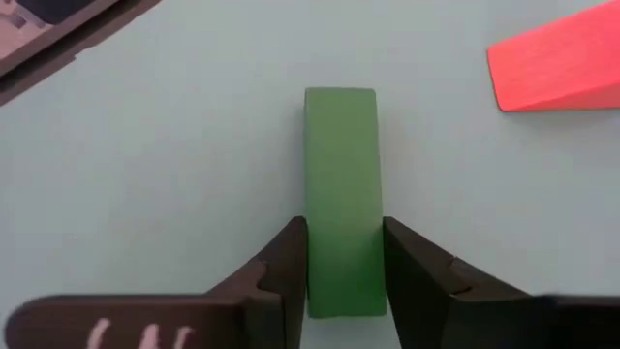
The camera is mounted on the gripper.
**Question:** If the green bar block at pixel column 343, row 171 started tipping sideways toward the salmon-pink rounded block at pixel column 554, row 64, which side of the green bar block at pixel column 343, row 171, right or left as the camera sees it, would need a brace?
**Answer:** right

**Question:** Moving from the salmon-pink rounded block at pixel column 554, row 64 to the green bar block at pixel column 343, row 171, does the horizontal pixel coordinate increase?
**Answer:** no

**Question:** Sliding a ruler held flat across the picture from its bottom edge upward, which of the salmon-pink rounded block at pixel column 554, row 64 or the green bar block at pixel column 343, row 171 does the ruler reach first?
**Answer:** the green bar block

